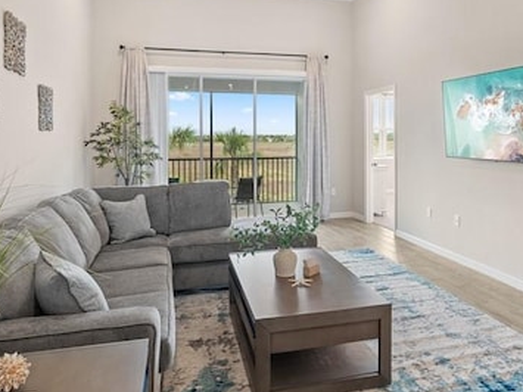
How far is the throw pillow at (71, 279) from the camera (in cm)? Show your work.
Endpoints: (34, 294), (104, 294)
Real span ≈ 29.4 cm
Span in the image = 104 - 34 = 70 px
Focal length ≈ 430 px
Depth = focal length · real span / span in the image = 430 · 29.4 / 70 = 180.6 cm
